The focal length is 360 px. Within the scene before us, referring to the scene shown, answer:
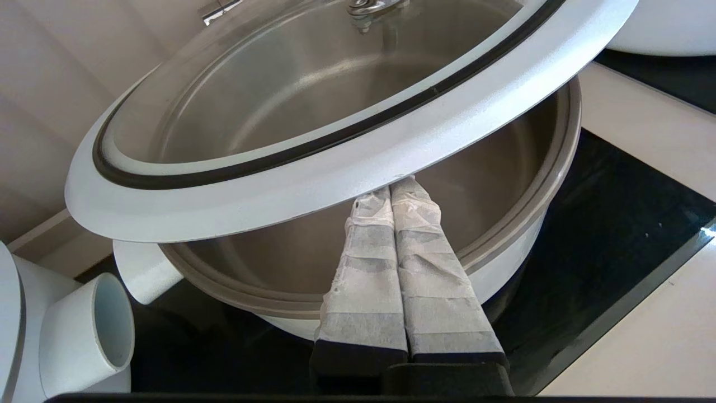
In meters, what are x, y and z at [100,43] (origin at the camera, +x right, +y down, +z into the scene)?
(-0.269, -0.170, 0.375)

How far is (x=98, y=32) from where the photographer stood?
0.37m

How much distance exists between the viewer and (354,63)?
399mm

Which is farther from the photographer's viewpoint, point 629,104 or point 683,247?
point 629,104

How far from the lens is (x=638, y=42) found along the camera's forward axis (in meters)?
0.35

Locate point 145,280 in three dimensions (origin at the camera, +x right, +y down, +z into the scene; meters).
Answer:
(-0.154, 0.053, 0.262)

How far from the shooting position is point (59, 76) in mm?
373

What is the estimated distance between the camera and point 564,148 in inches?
7.96

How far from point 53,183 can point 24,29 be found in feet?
0.56

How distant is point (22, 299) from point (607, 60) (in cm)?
55.5

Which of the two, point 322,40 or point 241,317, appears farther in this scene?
point 322,40

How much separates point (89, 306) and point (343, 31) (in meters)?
0.33

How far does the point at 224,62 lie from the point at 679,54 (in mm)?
440

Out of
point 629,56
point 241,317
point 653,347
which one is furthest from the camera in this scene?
point 629,56

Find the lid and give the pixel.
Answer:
[312,185]

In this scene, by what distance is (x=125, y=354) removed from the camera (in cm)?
25.5

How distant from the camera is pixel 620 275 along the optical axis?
0.27 m

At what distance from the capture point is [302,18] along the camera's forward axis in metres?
0.37
